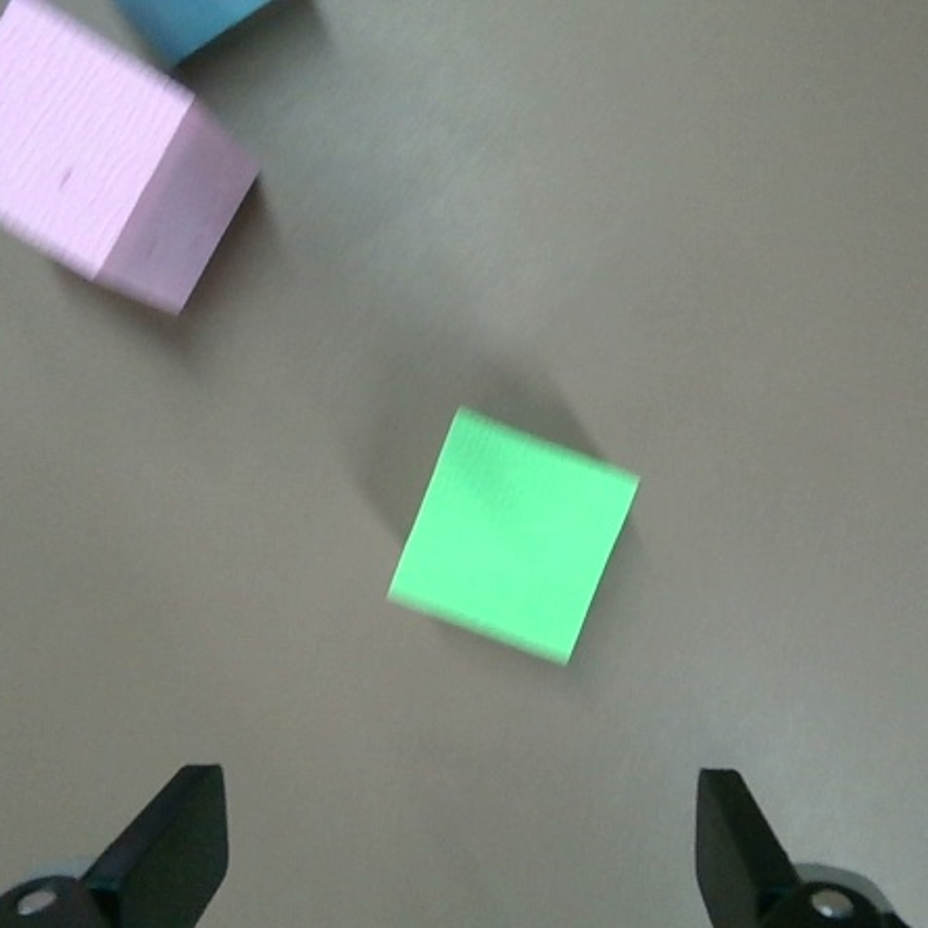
Q1. What's the depth to the pink block seen at (71, 144)? Tell me briefly.
A1. It's roughly 238 mm from the lens.

Q2. Would a ruler show the green block seen at (520, 516) as wider than 80 mm? (yes/no)
A2. No

Q3. Any idea how far the pink block seen at (71, 144) is from the green block seen at (520, 516)? Tell me briefly.
A3. About 174 mm apart.

